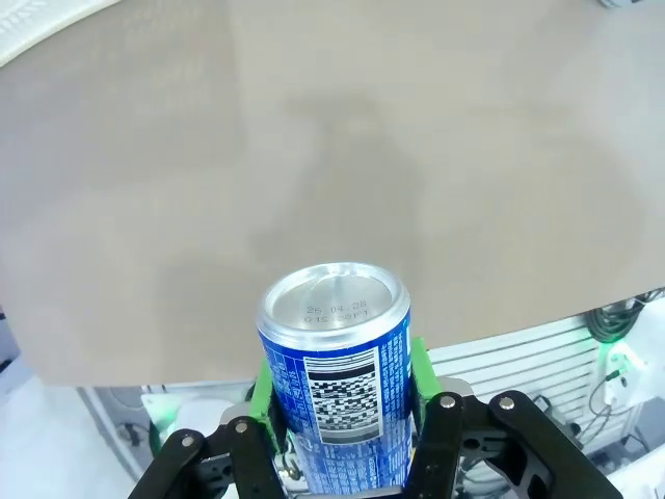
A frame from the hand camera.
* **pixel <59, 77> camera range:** 237 millimeters
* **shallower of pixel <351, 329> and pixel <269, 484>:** pixel <269, 484>
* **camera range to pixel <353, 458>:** 118 millimeters
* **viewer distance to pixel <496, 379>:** 584 millimeters
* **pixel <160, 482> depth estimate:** 81 millimeters
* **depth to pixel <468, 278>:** 368 millimeters
